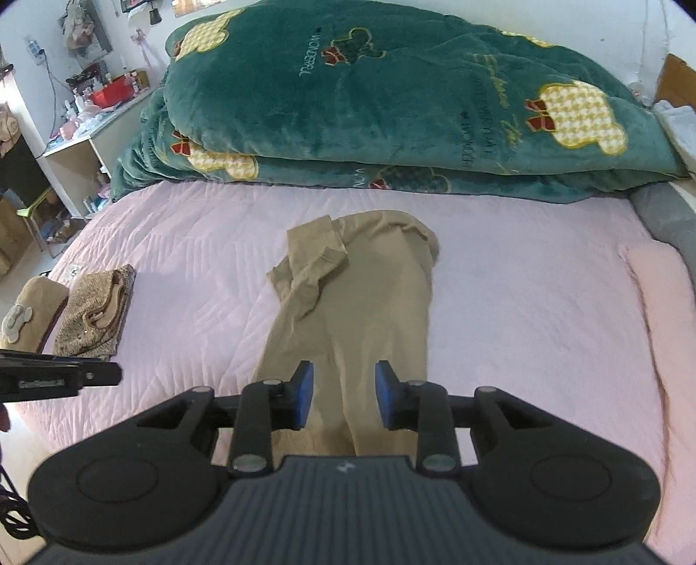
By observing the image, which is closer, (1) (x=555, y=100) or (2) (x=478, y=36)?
(1) (x=555, y=100)

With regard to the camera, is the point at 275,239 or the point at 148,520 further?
the point at 275,239

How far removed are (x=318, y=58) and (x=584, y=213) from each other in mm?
723

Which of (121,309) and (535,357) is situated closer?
(535,357)

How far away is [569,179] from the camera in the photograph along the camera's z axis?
0.583m

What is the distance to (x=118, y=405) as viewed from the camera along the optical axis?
43.2cm

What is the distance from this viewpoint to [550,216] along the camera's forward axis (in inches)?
23.69

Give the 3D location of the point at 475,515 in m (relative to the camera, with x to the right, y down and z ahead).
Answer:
(0.022, 0.037, 0.041)

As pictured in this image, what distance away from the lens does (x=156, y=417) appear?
0.071 metres

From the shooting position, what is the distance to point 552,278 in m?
0.511

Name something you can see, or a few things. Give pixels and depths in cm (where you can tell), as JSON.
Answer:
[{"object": "tan tights", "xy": [352, 304], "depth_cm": 51.6}, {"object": "folded garment", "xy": [95, 317], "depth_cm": 49.6}, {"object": "brown cushion", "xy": [30, 313]}]

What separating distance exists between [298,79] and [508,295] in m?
0.611

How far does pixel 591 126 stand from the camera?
1.547 feet

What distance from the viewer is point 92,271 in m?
0.635

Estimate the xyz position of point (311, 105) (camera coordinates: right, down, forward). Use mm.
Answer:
(-67, -383, 583)

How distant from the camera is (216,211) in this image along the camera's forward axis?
70.3 centimetres

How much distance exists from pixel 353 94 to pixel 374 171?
0.572 ft

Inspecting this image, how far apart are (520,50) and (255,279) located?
3.044ft
